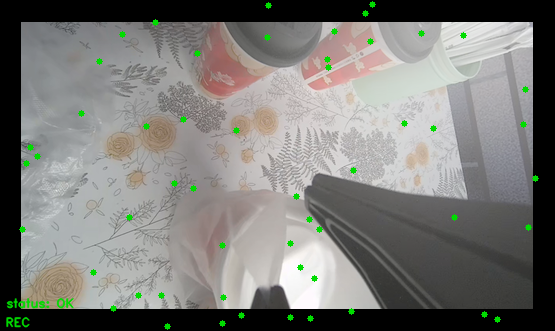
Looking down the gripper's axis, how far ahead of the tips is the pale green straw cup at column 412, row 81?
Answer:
33.0 cm.
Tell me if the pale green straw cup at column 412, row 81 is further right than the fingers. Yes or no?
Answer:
Yes.
